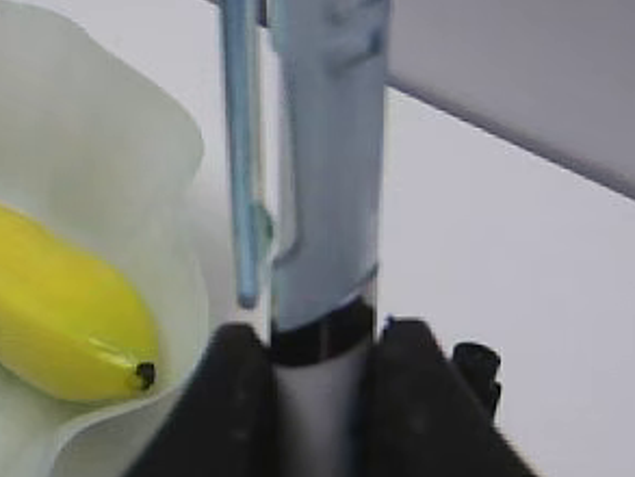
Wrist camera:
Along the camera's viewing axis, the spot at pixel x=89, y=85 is 32.3 centimeters out.
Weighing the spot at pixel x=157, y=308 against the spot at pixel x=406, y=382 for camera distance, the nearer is the spot at pixel x=406, y=382.
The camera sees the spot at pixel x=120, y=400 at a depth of 24.8 centimeters.
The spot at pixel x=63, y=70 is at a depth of 32.8 centimeters.
